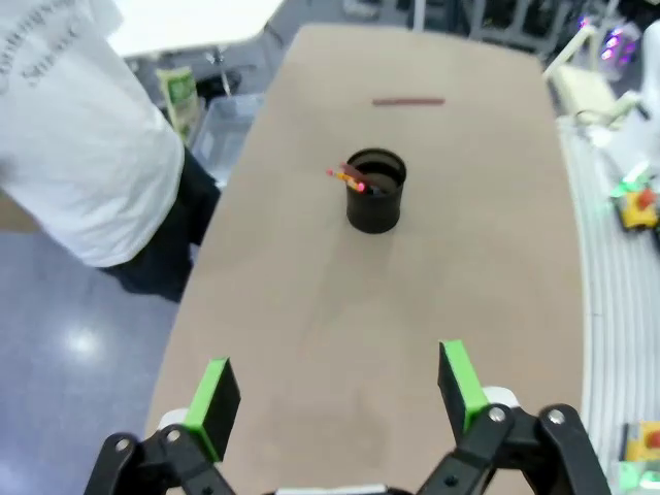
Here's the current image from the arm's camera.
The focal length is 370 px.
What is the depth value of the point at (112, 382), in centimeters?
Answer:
141.4cm
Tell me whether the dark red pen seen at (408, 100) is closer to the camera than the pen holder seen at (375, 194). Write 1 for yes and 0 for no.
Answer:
0
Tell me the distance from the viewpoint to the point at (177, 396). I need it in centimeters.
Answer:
46.8cm
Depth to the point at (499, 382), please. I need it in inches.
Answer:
17.5in
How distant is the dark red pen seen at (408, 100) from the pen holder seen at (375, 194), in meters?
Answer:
0.312m
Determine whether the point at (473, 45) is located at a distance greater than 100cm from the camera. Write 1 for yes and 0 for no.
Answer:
0
